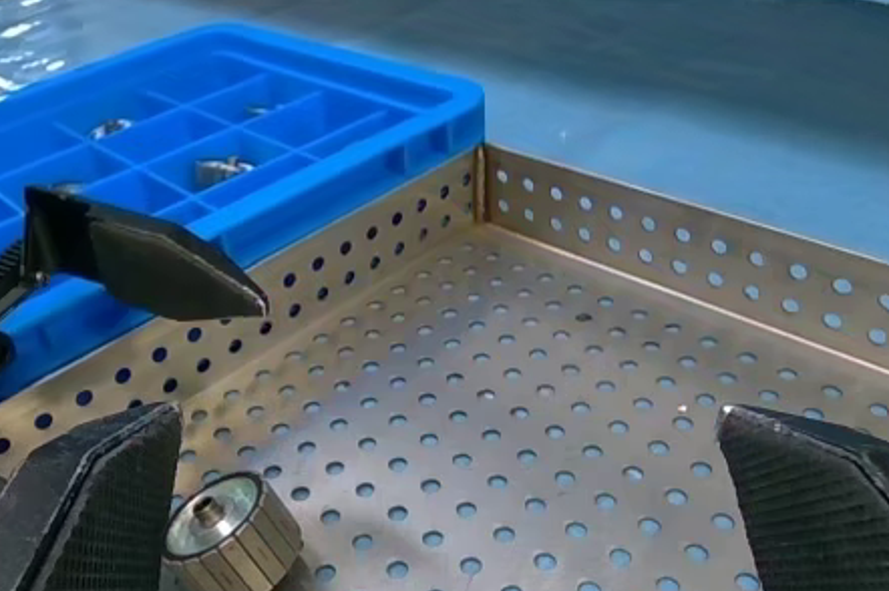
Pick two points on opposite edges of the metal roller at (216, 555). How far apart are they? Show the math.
True size ≈ 3.3 cm
Opposite edges: (181, 582), (282, 506)
Apparent size = √((282 - 181)² + (582 - 506)²) = 126 px
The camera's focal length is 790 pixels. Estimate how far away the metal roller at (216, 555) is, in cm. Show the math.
Distance from the camera = focal length × true size / apparent size = 790 × 3.3 / 126 = 20.7 cm
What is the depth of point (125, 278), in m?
0.200
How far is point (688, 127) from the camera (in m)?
0.418
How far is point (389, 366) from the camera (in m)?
0.294
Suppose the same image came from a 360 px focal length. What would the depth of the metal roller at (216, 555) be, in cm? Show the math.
Distance from the camera = focal length × true size / apparent size = 360 × 3.3 / 126 = 9.4 cm
